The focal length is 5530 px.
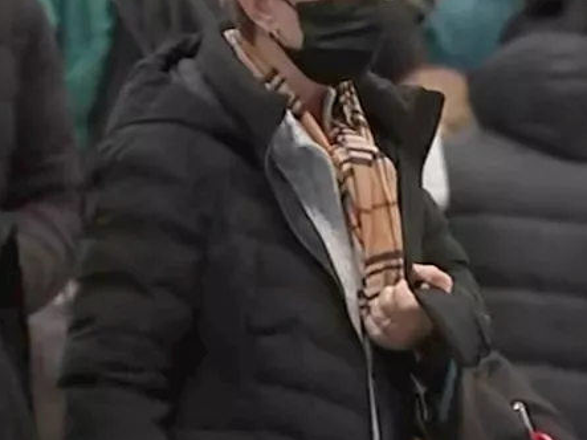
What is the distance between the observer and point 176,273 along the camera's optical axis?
285 inches

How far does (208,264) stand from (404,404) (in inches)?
13.4

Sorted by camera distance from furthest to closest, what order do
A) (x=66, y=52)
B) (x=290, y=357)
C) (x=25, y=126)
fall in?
(x=66, y=52)
(x=25, y=126)
(x=290, y=357)

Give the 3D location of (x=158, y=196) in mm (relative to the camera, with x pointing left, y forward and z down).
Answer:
(178, 7277, -31)

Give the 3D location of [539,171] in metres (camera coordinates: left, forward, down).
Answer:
(-0.49, 10.95, -0.10)

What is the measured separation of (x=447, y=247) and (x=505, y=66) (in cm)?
334

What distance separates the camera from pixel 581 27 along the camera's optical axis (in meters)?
11.7

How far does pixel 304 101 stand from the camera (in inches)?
297

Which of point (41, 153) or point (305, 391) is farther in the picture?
point (41, 153)

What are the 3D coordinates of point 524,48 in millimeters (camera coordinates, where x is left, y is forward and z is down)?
(-463, 11090, -345)

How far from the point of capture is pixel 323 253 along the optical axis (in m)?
7.24

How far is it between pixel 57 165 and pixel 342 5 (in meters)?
1.44

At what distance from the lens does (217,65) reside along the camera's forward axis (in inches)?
291

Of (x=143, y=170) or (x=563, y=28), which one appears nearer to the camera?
(x=143, y=170)

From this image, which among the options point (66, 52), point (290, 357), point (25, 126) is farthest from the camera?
point (66, 52)

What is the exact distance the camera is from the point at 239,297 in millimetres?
7225

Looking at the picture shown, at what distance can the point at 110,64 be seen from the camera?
35.7 feet

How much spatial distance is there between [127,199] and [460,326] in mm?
488

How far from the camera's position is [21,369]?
7899mm

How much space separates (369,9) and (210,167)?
37 centimetres

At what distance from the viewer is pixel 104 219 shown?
7.39 m

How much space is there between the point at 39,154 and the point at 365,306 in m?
1.61

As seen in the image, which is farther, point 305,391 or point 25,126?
point 25,126
